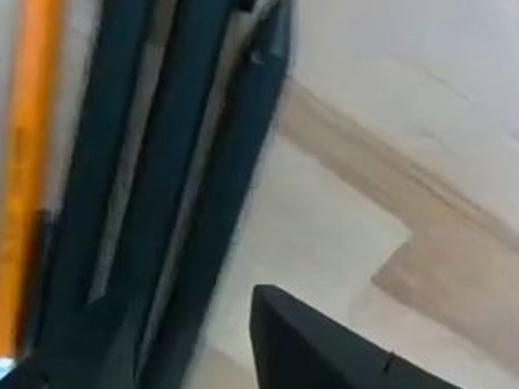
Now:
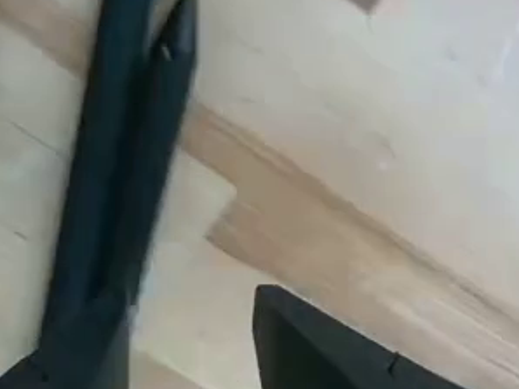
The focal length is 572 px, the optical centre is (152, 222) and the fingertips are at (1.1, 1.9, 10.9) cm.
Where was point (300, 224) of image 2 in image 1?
[478, 267]
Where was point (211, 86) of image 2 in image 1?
[392, 121]
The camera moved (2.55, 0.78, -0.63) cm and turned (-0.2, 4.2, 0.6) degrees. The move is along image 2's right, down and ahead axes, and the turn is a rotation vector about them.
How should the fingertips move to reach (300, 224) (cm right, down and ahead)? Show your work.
In image 1: (478, 267)
Lens distortion: small
Corrected for the turn = (478, 267) rotated by (0.2, -4.2, -0.6) degrees = (425, 260)
Disparity in x = 425 - 300 = 125 px
Pixels from centre = 425 - 152 = 273 px
Depth = (focal length * move right - pixels from centre * move ahead) / disparity = (572 * 2.55 - 273 * (-0.63)) / 125 = (1458.6 - (-171.99)) / 125 = 1630.59 / 125 = 13.0 cm
Right of the camera = (x - centre x) * depth / focal length = (300 - 152) * 13.0 / 572 = 3.4 cm
Down from the camera = (y - centre y) * depth / focal length = (224 - 222) * 13.0 / 572 = 0.0 cm
From the fingertips = (right, down, depth) - fingertips = (3.4, 0.0, 13.0) - (1.1, 1.9, 10.9) = (2.3, -1.9, 2.1) cm
Is that point where the fingertips would close? no
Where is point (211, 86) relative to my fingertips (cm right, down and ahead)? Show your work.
In image 1: (392, 121)
Lens distortion: small
Corrected for the turn = (392, 121) rotated by (0.2, -4.2, -0.6) degrees = (343, 119)
Disparity in x = 343 - 211 = 132 px
Pixels from centre = 343 - 152 = 191 px
Depth = (focal length * move right - pixels from centre * move ahead) / disparity = (572 * 2.55 - 191 * (-0.63)) / 132 = (1458.6 - (-120.33)) / 132 = 1578.93 / 132 = 12.0 cm
Right of the camera = (x - centre x) * depth / focal length = (211 - 152) * 12.0 / 572 = 1.2 cm
Down from the camera = (y - centre y) * depth / focal length = (86 - 222) * 12.0 / 572 = -2.9 cm
From the fingertips = (right, down, depth) - fingertips = (1.2, -2.9, 12.0) - (1.1, 1.9, 10.9) = (0.1, -4.8, 1.1) cm
Is that point where the fingertips would close? no
